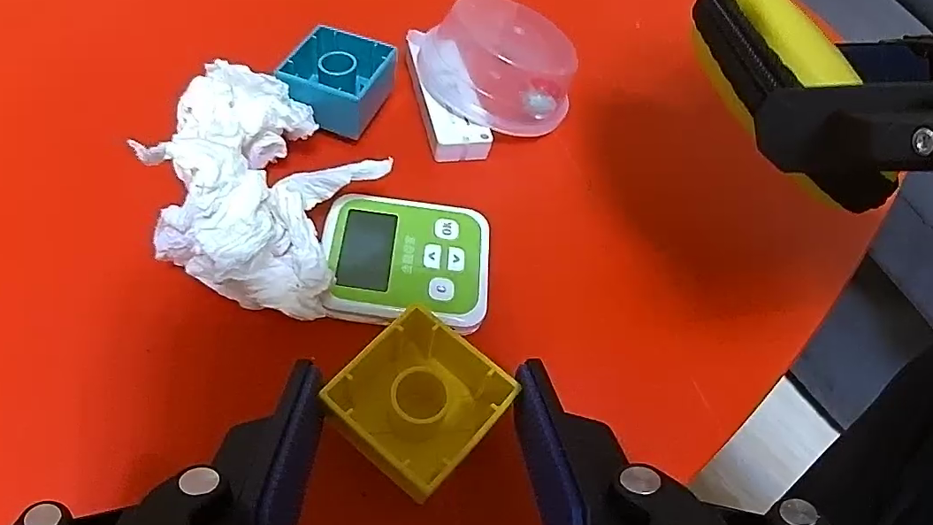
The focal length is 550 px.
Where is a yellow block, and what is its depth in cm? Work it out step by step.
Location: (419, 415)
Edge pixels: (364, 455), (467, 342)
Size in the image = √((467 - 364)² + (455 - 342)²) = 153 px
Actual size ≈ 3.3 cm
Depth = focal length × actual size / size in the image = 550 × 3.3 / 153 = 11.9 cm
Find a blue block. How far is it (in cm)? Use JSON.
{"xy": [336, 79], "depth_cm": 17.1}
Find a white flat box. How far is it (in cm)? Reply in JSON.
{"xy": [448, 123], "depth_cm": 18.0}
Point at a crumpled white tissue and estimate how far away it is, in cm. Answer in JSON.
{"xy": [236, 194], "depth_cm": 12.4}
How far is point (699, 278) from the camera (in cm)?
16.7
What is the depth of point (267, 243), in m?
0.13
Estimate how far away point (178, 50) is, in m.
0.20
